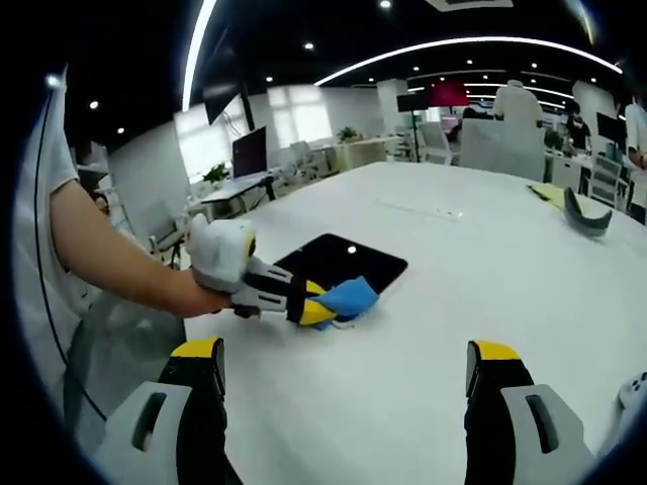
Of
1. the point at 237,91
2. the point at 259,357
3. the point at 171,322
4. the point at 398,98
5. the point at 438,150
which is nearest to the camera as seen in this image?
the point at 259,357

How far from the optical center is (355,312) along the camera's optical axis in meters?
0.252

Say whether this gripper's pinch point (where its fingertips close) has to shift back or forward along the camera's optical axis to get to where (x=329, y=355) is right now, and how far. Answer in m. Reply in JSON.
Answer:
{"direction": "forward", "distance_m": 0.098}

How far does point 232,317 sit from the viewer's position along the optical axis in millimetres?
310

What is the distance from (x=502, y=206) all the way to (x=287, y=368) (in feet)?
2.017

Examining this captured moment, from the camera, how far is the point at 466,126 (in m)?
0.797

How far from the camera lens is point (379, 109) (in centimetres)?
553.6

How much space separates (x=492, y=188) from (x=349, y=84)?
20.043ft

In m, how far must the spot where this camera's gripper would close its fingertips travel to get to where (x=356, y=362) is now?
0.110

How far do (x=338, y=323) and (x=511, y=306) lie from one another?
23.8 cm

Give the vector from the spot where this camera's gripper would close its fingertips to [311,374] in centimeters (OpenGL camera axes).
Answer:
(-3.8, -8.6, -7.9)

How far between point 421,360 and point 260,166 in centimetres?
96.3

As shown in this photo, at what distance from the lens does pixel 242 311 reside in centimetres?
22.7

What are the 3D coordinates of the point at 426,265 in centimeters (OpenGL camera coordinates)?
(14.7, -2.9, -32.7)

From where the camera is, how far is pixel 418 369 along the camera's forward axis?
7.28 inches

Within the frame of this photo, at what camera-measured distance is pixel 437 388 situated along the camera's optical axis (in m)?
0.159

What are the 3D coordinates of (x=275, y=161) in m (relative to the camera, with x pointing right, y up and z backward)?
(-1.353, 1.928, -4.369)

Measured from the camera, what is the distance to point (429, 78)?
4206 mm

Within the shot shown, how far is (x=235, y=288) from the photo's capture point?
21.0 centimetres

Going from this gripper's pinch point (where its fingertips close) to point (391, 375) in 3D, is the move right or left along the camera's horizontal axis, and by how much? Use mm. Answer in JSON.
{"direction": "right", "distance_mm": 46}

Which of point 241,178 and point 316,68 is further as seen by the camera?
point 316,68

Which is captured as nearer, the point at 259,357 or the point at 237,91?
the point at 259,357

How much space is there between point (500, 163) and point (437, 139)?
132.5 cm

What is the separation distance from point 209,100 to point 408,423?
1.472 m

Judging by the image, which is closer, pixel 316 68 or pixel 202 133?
pixel 202 133

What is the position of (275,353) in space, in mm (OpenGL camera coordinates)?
(-77, -134, -240)

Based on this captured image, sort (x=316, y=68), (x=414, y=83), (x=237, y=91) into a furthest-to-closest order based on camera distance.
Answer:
(x=414, y=83)
(x=316, y=68)
(x=237, y=91)
